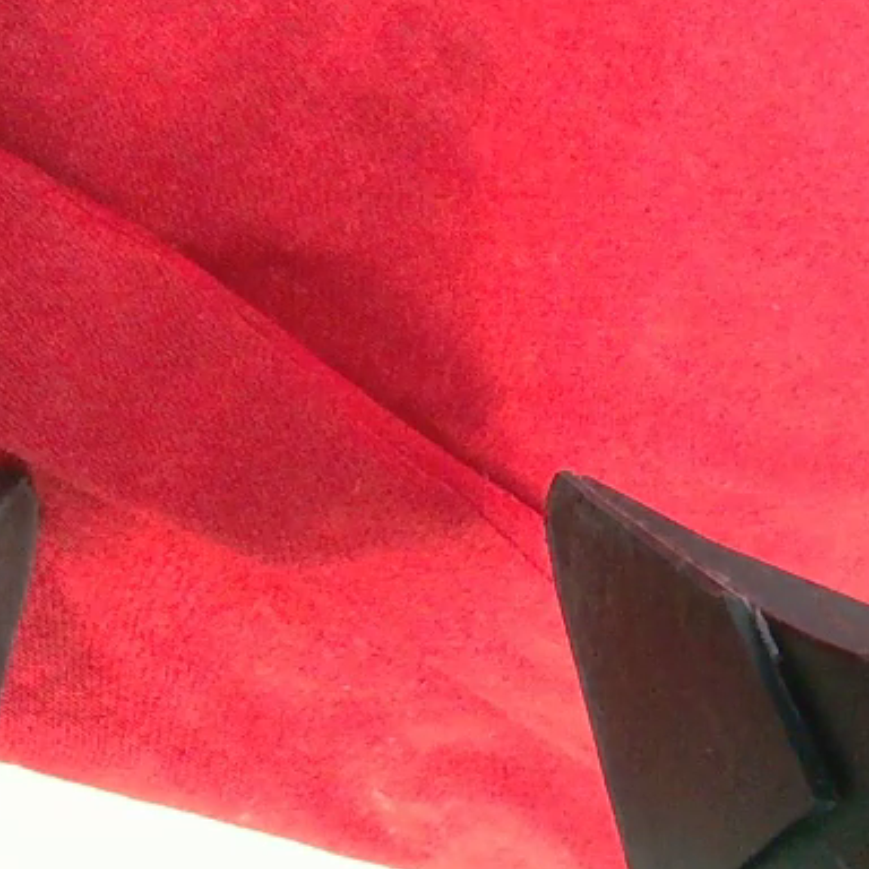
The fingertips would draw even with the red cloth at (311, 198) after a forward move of 1.5 inches.
